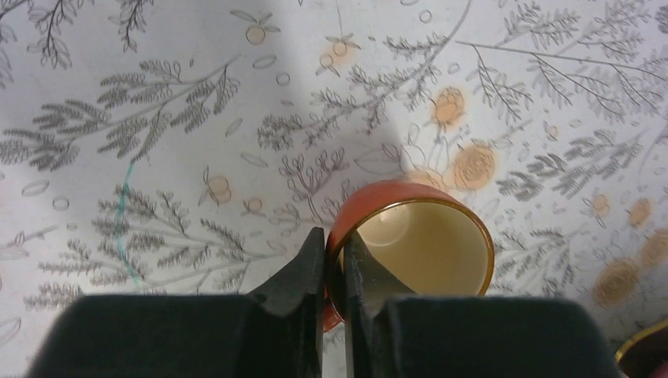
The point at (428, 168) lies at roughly 0.193 meters from the camera.
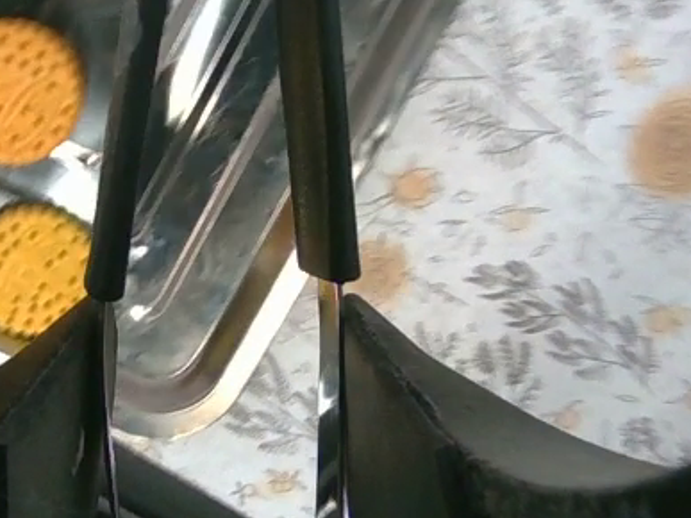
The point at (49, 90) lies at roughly 0.248 meters from the camera.
